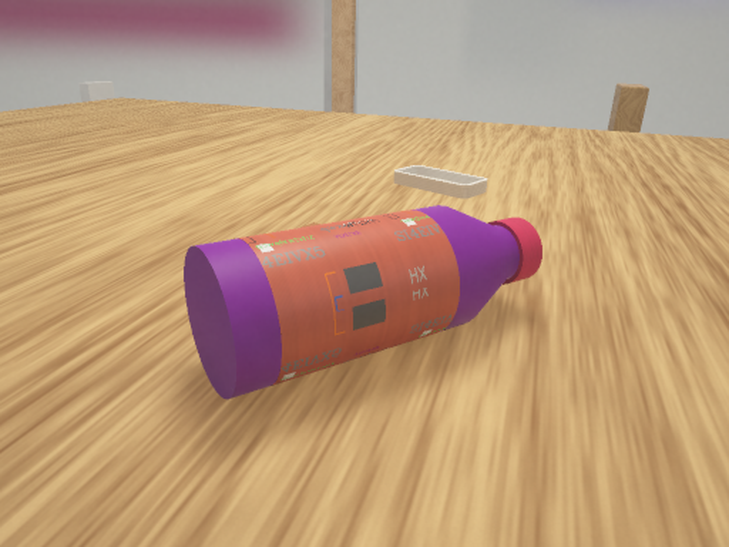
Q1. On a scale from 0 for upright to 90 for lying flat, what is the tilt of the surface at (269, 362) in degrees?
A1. 12

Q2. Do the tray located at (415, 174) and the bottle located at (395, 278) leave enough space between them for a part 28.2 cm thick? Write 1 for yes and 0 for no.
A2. 0

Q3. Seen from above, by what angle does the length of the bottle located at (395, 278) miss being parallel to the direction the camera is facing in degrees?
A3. 56

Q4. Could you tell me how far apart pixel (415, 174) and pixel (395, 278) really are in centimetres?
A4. 33.0

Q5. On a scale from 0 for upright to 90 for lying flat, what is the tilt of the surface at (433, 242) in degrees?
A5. 49

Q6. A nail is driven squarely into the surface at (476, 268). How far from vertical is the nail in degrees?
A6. 70

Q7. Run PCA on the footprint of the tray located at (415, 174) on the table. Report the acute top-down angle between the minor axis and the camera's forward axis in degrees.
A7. 41

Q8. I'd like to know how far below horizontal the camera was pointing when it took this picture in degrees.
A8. 23

